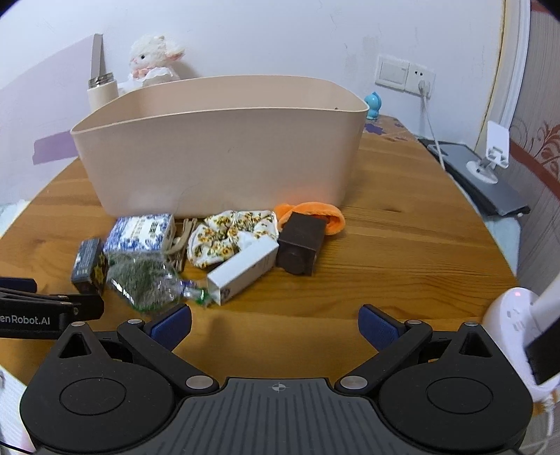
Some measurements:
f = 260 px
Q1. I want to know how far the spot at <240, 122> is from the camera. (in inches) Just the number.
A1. 7.0

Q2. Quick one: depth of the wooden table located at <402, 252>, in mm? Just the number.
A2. 240

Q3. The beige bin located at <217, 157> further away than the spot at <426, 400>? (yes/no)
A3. yes

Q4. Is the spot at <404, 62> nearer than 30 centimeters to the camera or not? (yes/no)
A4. no

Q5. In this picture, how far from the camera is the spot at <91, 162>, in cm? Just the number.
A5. 18.9

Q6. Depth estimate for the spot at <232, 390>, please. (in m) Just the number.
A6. 0.054

